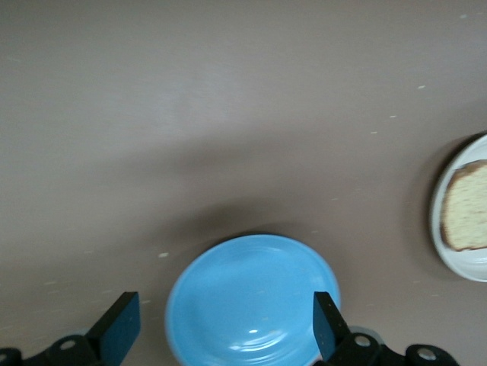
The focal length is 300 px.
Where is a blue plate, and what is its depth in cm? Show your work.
Position in the image: (239, 310)
Edge pixels: (168, 300), (339, 300)
Size in pixels = 339 - 168 = 171 px
Physical size ~ 20.7 cm
Depth = focal length * physical size / size in pixels = 300 * 20.7 / 171 = 36.3 cm
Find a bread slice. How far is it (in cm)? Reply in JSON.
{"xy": [464, 210], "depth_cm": 36.9}
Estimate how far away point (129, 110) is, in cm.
29.9
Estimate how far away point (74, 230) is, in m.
0.313
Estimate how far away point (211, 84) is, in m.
0.306
